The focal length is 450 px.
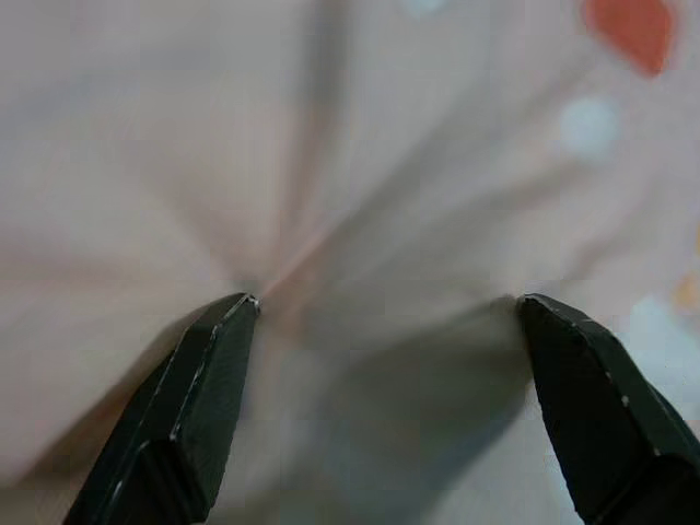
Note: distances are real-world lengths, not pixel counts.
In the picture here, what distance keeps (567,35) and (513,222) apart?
55 millimetres

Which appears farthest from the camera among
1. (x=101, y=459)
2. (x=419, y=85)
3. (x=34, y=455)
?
(x=419, y=85)

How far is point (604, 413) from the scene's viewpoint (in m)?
0.074

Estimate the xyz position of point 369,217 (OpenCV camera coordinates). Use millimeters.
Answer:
(3, -10, 102)

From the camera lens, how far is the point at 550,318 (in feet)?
0.308

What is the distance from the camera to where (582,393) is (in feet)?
0.264

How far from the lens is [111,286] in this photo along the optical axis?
9.3 centimetres

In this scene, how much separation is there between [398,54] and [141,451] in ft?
0.321

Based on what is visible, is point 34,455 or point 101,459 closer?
point 101,459

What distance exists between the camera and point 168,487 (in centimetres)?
6.9

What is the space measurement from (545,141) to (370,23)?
0.177 ft

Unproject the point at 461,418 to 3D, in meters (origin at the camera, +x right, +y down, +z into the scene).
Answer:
(0.024, 0.036, 0.102)

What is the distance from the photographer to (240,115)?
10.3 centimetres

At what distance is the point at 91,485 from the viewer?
2.37 inches

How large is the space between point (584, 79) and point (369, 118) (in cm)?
6.2

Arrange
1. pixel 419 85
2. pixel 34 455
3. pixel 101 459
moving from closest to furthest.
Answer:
pixel 101 459 → pixel 34 455 → pixel 419 85

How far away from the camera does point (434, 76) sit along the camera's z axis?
11.0cm

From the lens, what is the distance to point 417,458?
0.099m

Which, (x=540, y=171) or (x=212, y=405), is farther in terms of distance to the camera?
(x=540, y=171)

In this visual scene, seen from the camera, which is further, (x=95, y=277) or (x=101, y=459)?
(x=95, y=277)

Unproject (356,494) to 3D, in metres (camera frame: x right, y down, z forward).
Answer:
(0.000, 0.050, 0.095)

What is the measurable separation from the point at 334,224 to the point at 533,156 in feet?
0.185
